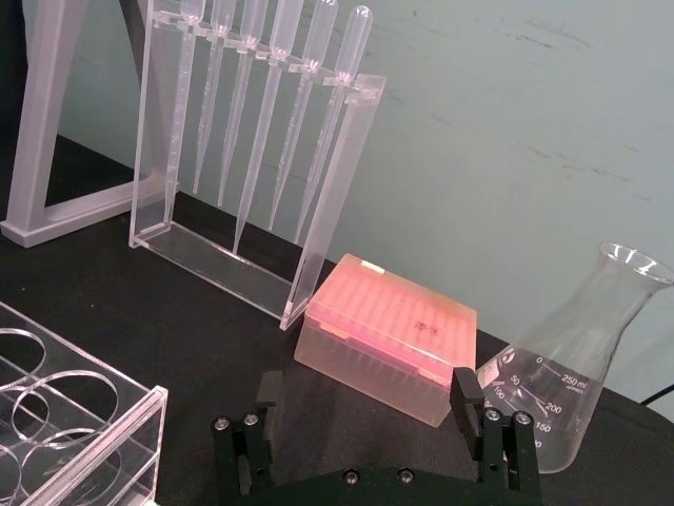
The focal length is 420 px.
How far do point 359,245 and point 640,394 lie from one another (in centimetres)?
54.6

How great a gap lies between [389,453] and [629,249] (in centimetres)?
19.4

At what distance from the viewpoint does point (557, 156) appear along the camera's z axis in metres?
0.587

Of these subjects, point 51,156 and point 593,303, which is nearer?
point 593,303

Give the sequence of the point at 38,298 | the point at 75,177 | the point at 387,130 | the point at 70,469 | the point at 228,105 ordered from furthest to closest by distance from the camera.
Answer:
the point at 228,105
the point at 387,130
the point at 75,177
the point at 38,298
the point at 70,469

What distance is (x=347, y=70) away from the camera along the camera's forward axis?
0.809ft

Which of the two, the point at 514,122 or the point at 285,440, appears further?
the point at 514,122

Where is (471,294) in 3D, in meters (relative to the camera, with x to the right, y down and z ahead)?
(0.234, 0.071, 0.718)

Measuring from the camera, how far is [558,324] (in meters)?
0.261

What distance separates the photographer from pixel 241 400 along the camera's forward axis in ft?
0.842

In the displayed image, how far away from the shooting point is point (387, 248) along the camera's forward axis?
2.413 feet

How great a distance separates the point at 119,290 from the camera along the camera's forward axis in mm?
308

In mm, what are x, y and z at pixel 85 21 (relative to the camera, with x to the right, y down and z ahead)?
(-456, -422, 747)

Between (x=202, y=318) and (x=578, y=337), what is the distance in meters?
0.253

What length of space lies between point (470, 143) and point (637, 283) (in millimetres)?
429

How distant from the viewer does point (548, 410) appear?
0.852 feet

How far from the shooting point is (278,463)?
0.230 m

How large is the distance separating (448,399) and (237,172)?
618 mm

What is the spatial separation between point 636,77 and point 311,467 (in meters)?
0.598

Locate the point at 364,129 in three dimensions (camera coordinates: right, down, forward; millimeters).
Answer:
(19, -83, 277)

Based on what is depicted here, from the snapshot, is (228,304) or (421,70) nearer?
(228,304)

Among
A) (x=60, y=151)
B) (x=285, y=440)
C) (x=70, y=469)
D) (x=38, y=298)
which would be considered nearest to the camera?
(x=70, y=469)

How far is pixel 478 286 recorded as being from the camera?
70.9cm
